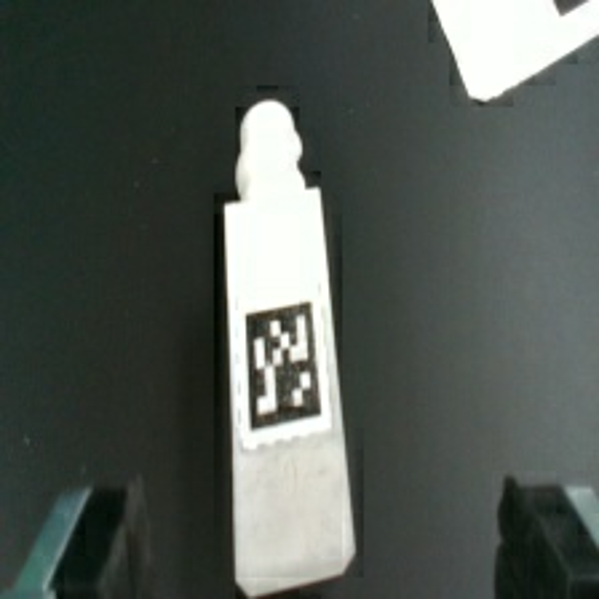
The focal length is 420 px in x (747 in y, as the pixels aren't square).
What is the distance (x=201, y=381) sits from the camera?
0.152 metres

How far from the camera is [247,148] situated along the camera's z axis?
0.149 metres

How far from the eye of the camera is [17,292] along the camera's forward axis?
16.0cm

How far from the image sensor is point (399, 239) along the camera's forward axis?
16.6cm

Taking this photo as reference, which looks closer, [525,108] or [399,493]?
[399,493]

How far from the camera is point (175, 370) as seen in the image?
0.153 metres

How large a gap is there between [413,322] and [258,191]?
63 millimetres

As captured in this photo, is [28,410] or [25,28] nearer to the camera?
[28,410]

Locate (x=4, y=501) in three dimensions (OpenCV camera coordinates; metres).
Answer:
(-0.101, 0.039, 0.142)

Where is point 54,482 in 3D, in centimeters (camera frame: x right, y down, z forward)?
(-8.4, 3.6, 14.3)

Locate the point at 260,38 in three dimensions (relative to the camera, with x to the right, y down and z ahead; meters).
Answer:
(-0.019, -0.065, 0.190)

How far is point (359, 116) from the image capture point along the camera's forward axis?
7.07 inches

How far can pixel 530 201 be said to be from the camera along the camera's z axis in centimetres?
17.0

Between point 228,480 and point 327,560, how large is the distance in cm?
4.8

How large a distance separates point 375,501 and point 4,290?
0.475 ft

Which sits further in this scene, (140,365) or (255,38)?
(255,38)

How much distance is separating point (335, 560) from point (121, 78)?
0.484ft

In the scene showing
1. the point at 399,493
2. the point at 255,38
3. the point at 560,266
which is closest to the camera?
the point at 399,493

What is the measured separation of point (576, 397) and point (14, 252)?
21.1 cm

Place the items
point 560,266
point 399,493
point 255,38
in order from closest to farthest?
point 399,493 → point 560,266 → point 255,38

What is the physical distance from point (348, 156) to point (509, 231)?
65mm

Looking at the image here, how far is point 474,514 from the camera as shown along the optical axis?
141 millimetres

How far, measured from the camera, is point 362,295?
6.29 inches
